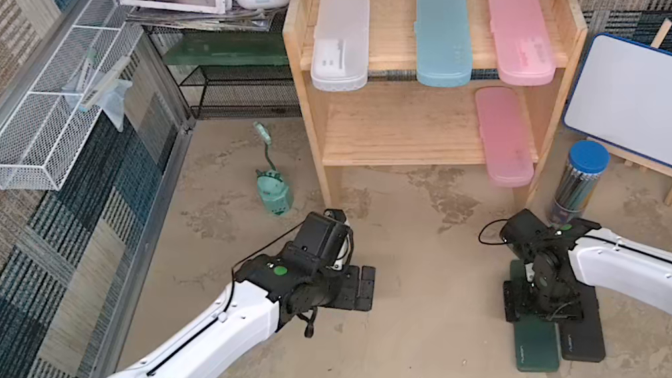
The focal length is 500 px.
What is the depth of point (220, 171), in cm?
113.1
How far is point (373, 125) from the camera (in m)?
0.911
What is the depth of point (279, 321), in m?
0.575
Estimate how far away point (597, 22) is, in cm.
109.9
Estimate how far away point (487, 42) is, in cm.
71.9
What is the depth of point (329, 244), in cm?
66.8
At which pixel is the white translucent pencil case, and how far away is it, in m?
(341, 38), 0.702 m
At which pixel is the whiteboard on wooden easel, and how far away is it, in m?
(616, 88), 0.952 m
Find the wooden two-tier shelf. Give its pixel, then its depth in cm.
(416, 75), 66.5 cm
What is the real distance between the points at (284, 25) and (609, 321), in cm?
74.1
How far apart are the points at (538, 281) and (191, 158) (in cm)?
82.3
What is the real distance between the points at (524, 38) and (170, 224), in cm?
79.5
